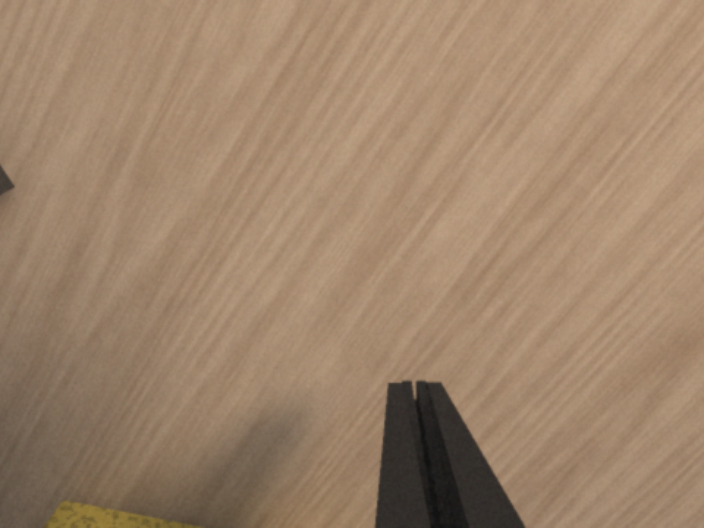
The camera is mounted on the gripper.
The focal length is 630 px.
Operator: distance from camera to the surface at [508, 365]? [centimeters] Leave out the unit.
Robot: 15.5
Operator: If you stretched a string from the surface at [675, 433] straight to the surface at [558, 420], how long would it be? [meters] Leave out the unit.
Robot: 0.029
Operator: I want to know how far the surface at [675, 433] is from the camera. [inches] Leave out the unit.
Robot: 6.2
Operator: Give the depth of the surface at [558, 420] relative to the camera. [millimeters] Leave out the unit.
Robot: 160
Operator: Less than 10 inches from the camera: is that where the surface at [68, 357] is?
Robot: Yes.
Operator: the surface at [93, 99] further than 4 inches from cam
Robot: Yes.
